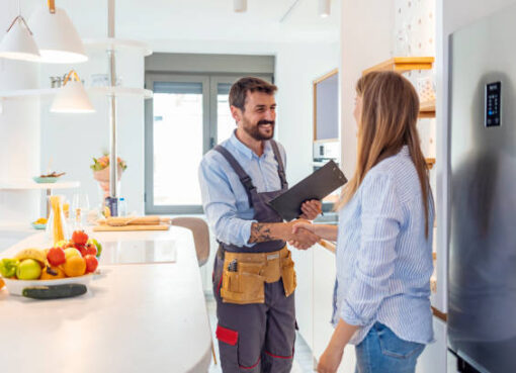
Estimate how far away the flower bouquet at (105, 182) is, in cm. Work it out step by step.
Opposite edges: (93, 170), (107, 197)
True size ≈ 19.4 cm
Size in pixels = sqrt((107 - 93)^2 + (197 - 170)^2) = 30 px
Focal length ≈ 530 px
Distance from the camera = focal length * true size / size in pixels = 530 * 19.4 / 30 = 342.7 cm
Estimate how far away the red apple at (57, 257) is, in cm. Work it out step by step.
Opposite edges: (56, 246), (56, 266)
True size ≈ 5.3 cm
Size in pixels = 266 - 246 = 20 px
Distance from the camera = focal length * true size / size in pixels = 530 * 5.3 / 20 = 140.4 cm
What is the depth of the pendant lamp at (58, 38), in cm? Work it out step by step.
Opposite edges: (47, 5), (65, 63)
True size ≈ 24.3 cm
Size in pixels = sqrt((65 - 47)^2 + (63 - 5)^2) = 61 px
Distance from the camera = focal length * true size / size in pixels = 530 * 24.3 / 61 = 211.1 cm
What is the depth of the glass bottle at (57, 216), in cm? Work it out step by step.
Opposite edges: (56, 195), (57, 244)
True size ≈ 18.6 cm
Size in pixels = sqrt((57 - 56)^2 + (244 - 195)^2) = 49 px
Distance from the camera = focal length * true size / size in pixels = 530 * 18.6 / 49 = 201.2 cm
